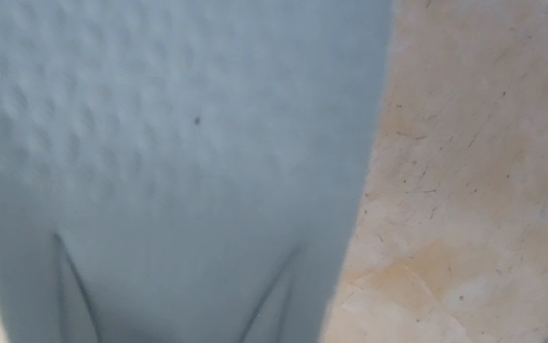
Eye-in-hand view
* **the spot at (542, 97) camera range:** 0.28 meters
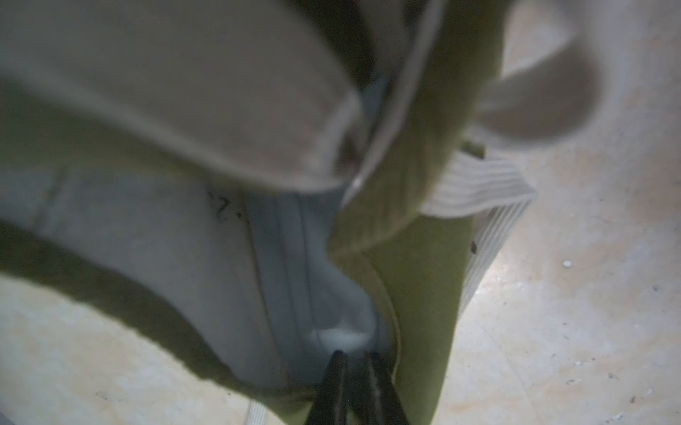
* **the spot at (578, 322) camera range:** 0.12 meters
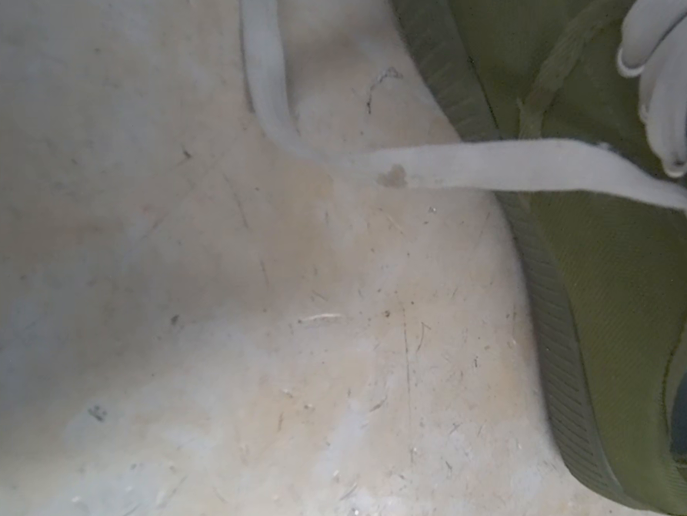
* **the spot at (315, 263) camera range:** 0.15 meters
